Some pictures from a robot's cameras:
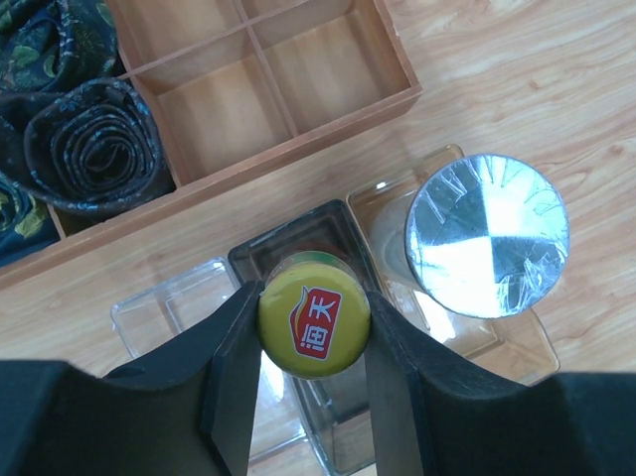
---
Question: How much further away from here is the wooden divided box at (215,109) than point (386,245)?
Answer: It's 71 mm deeper.

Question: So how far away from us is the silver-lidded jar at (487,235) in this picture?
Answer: Around 175 mm.

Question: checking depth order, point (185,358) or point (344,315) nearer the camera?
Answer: Closer: point (185,358)

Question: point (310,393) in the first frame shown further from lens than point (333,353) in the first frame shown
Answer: yes

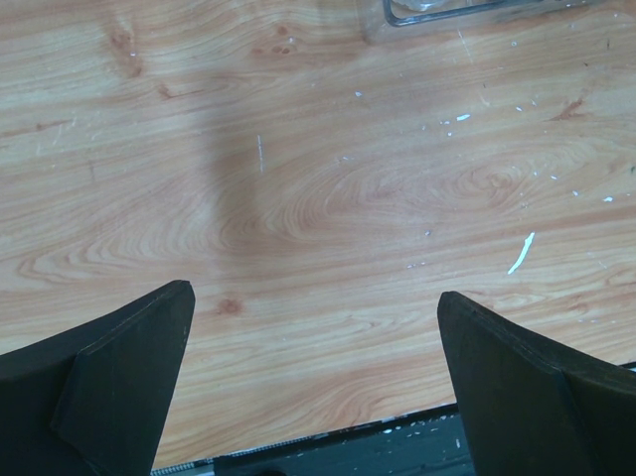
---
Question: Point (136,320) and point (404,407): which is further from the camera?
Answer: The farther one is point (404,407).

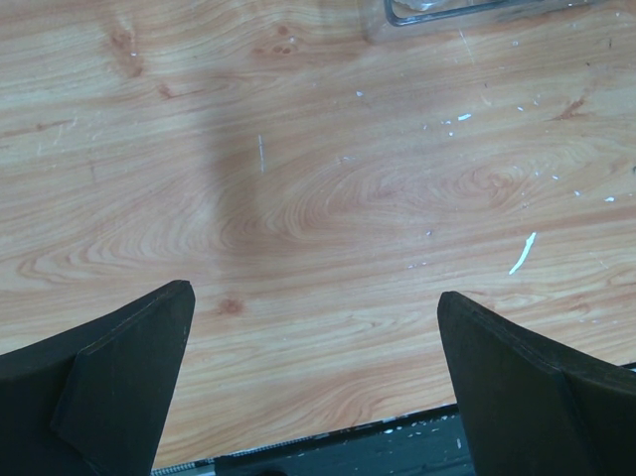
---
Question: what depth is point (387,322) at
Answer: Approximately 305 mm.

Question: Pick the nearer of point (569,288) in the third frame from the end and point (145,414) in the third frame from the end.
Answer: It's point (145,414) in the third frame from the end.

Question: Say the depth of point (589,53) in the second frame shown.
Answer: I'd estimate 277 mm.

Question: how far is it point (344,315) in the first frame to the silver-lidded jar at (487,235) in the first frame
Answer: About 86 mm apart.

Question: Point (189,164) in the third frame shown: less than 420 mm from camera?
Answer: yes

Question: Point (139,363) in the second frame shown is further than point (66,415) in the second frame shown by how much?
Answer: Approximately 30 mm.

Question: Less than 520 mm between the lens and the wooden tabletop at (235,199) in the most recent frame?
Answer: yes

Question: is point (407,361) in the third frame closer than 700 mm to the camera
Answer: yes

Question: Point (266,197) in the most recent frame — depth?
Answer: 275 mm from the camera.

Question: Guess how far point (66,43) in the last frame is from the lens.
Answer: That's 242 mm.

